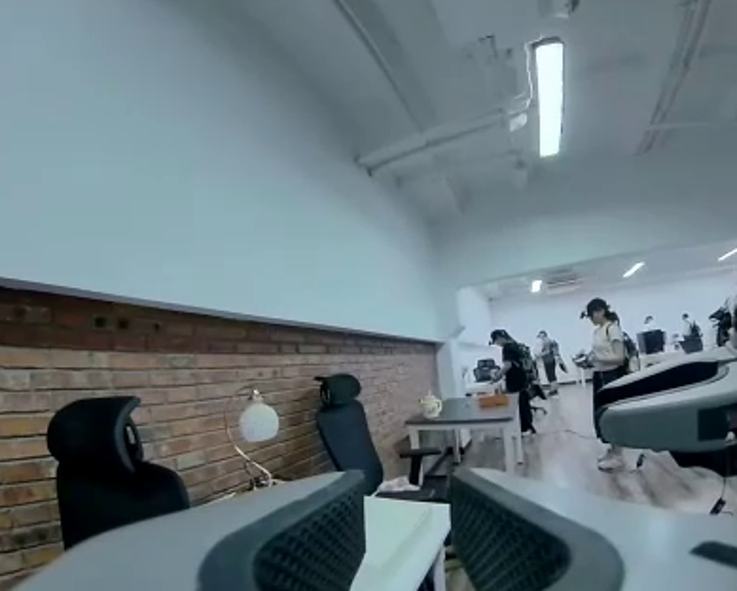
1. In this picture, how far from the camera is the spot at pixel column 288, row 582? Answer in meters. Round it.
The spot at pixel column 288, row 582 sits about 0.05 m away.
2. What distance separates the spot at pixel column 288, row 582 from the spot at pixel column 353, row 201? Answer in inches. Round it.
Straight line: 83 in.
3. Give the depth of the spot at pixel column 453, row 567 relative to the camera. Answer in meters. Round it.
Estimated at 1.10 m.
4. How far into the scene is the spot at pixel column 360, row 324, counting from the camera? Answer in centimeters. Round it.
It's roughly 179 cm from the lens.
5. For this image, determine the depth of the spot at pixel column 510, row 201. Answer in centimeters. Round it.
328 cm, roughly.
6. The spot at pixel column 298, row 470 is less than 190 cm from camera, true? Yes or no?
yes
